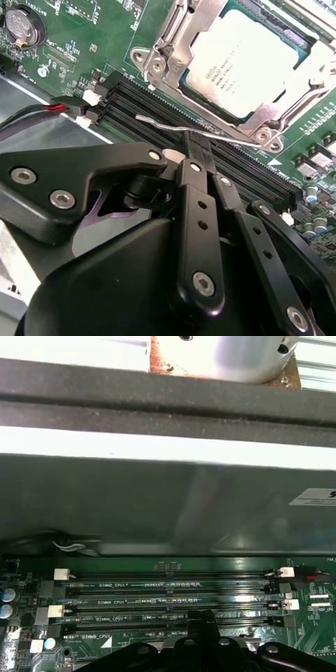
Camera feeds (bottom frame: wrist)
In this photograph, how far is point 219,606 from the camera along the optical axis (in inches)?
7.15

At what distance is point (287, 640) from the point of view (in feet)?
0.588

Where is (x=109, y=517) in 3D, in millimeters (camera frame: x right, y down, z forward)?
(-25, 6, 121)

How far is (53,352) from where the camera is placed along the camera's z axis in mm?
271

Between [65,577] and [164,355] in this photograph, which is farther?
[164,355]

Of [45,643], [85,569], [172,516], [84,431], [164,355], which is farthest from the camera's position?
[164,355]

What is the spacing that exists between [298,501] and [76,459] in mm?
84

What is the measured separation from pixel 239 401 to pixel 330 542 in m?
0.145

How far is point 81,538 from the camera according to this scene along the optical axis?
154 millimetres

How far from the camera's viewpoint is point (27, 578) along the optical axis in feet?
0.593

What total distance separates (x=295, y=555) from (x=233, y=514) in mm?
102

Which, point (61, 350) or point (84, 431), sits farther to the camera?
point (61, 350)

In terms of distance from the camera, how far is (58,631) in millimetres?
153

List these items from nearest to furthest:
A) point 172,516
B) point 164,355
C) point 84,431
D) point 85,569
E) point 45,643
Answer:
1. point 84,431
2. point 172,516
3. point 45,643
4. point 85,569
5. point 164,355

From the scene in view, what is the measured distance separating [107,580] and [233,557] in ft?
0.282

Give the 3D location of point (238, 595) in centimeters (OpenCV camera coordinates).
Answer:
(4.8, 6.2, 18.5)

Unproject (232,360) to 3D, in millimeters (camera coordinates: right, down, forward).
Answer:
(59, -130, 248)

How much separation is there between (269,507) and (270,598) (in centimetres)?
10.3

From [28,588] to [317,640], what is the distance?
0.636 feet

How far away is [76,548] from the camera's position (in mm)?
173

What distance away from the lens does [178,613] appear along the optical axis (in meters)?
0.178

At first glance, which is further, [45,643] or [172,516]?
[45,643]

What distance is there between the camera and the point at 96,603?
17.7cm
